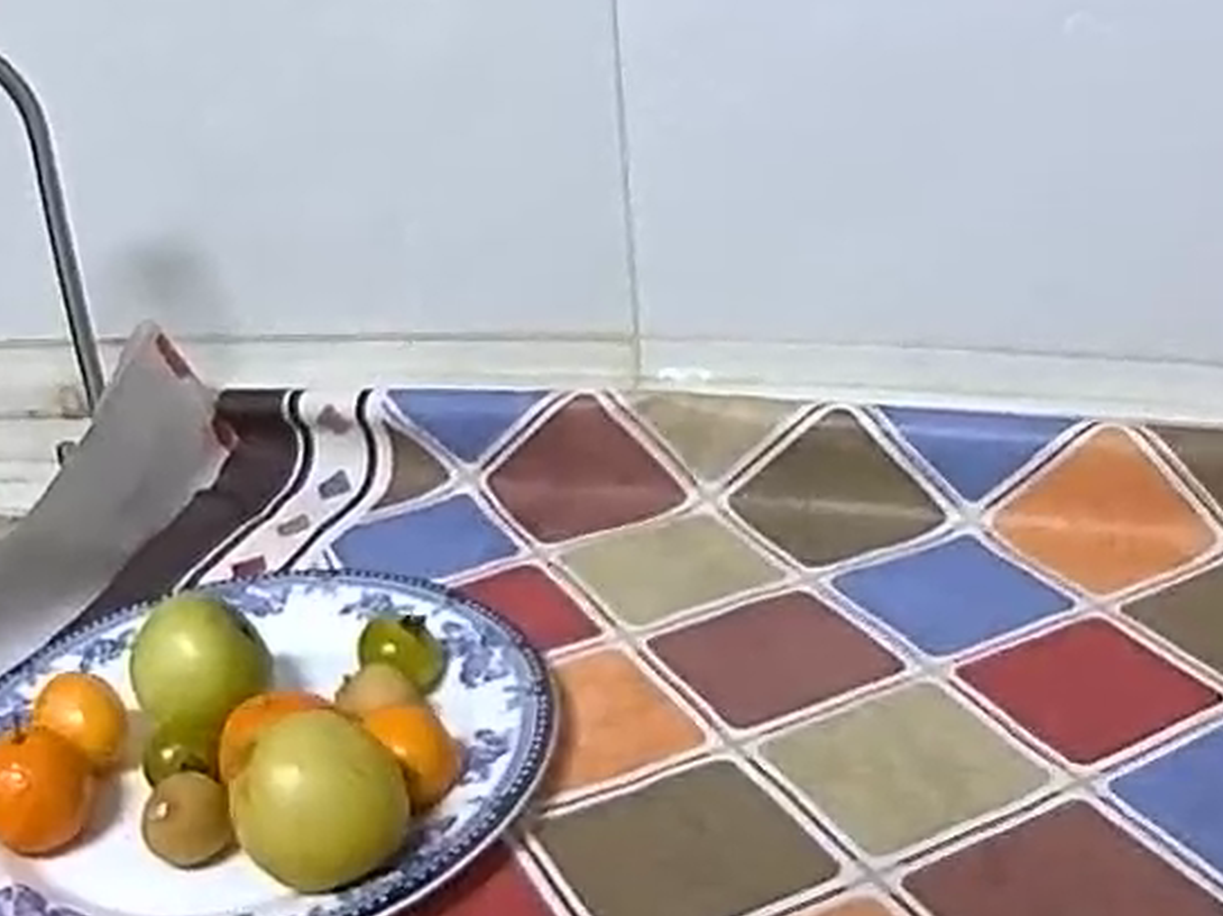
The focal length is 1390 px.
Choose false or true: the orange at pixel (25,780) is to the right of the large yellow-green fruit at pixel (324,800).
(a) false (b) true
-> (a)
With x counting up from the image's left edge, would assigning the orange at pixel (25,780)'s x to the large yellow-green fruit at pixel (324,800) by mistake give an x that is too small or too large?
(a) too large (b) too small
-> (b)
